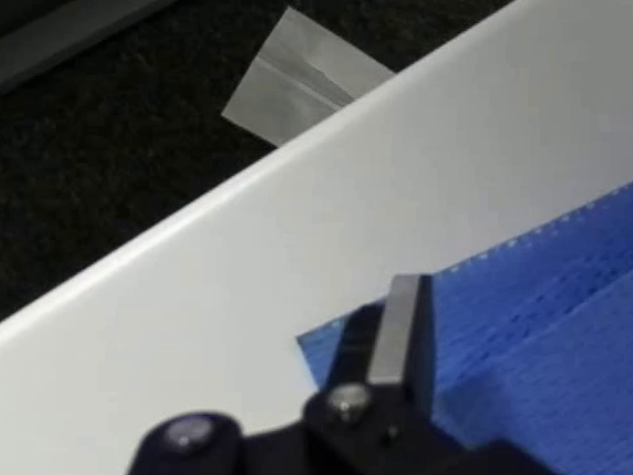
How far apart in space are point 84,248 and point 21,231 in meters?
0.069

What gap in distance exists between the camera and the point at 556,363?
17.0cm

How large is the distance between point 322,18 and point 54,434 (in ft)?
3.152

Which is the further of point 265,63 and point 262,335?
point 265,63

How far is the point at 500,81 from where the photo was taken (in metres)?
0.194

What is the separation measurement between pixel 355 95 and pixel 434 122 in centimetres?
91.9

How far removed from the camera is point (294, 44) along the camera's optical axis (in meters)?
1.096

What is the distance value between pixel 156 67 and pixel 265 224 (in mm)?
938

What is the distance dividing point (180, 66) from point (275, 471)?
3.338 ft

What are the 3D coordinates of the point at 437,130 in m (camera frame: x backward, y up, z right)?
(-0.194, 0.024, 0.027)

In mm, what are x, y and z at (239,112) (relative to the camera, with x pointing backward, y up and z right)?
(-1095, 152, -88)

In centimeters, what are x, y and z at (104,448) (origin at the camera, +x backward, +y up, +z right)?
(-19.0, -4.2, -4.1)

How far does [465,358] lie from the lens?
18.9 centimetres

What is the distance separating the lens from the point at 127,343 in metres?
0.191

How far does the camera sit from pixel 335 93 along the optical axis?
1.099 meters

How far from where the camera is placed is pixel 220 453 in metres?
0.111

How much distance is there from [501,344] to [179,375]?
66 millimetres

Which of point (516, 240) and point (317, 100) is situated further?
point (317, 100)

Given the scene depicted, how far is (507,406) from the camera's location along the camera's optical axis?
17.1 cm

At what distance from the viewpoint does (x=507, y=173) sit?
0.194 metres

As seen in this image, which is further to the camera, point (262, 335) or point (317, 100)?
point (317, 100)
